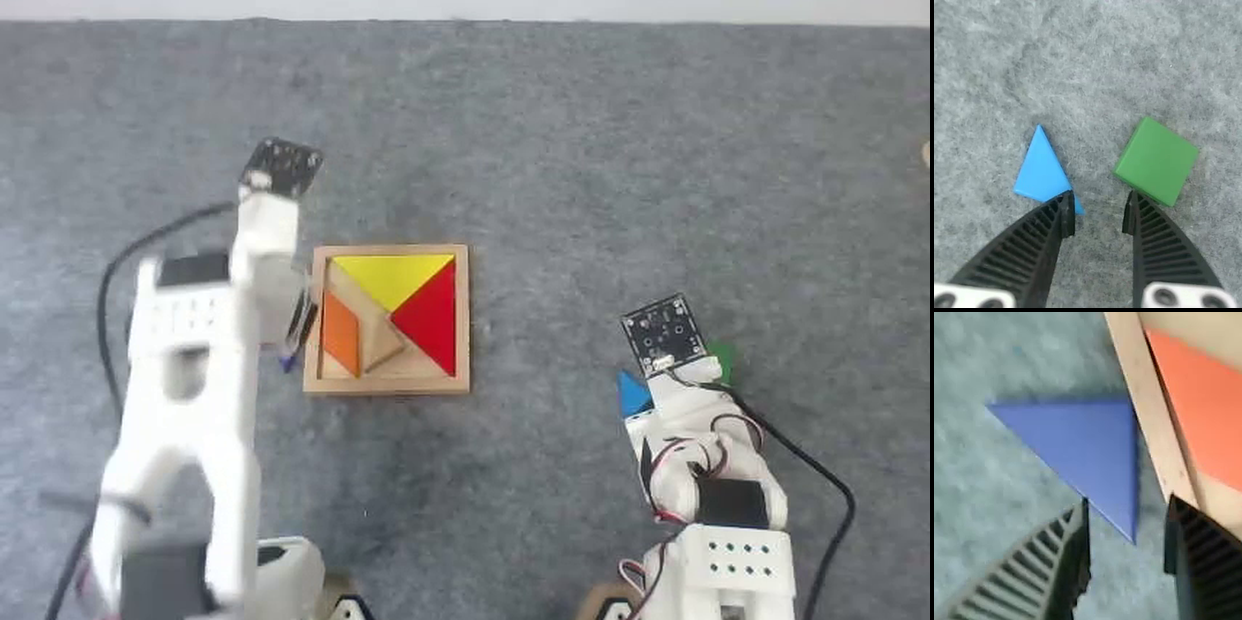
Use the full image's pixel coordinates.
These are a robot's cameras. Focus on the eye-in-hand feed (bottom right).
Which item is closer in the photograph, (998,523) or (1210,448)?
(1210,448)

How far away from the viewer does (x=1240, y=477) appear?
0.167 m

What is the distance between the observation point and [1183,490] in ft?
0.566

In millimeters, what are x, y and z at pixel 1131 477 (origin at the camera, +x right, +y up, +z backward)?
(15, -4, -173)

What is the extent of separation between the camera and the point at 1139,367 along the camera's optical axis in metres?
0.162

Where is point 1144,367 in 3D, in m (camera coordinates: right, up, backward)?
(0.018, 0.031, -0.162)

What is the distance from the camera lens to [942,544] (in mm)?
198

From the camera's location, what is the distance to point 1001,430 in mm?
182

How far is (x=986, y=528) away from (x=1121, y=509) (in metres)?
0.050

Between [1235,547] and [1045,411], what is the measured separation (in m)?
0.089

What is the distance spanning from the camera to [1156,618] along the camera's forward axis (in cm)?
18.8

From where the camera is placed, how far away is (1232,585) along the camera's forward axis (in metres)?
0.092

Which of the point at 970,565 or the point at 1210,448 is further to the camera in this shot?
the point at 970,565

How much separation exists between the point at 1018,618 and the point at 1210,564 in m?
0.036

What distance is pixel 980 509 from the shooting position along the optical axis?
0.192 m

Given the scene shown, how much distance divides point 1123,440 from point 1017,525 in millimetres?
51
